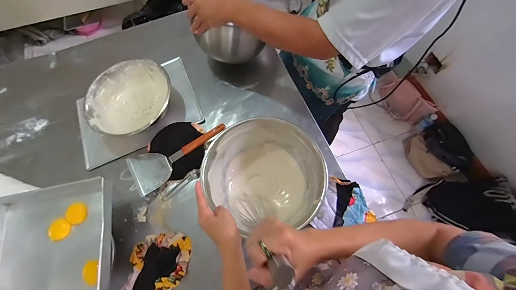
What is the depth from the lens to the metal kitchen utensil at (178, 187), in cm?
62.1
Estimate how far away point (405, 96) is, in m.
1.44
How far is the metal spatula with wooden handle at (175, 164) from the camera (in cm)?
63.7
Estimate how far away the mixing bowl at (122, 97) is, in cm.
66.4
